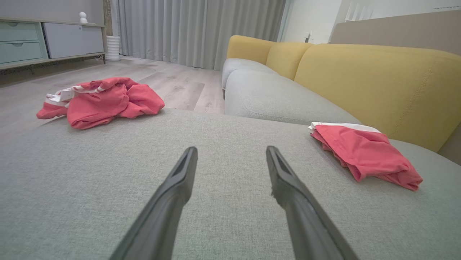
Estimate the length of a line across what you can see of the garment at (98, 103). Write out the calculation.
Real span ≈ 7.8 cm
Opposite edges: (94, 81), (103, 124)
Apparent span = √((103 - 94)² + (124 - 81)²) = 44 px
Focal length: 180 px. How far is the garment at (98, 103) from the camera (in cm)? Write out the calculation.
Depth = focal length · real span / apparent span = 180 · 7.8 / 44 = 31.9 cm
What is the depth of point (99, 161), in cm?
23.5
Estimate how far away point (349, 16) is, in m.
1.55
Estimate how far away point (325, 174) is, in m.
0.28
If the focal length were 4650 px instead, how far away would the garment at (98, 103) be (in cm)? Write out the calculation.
Depth = focal length · real span / apparent span = 4650 · 7.8 / 44 = 824.3 cm
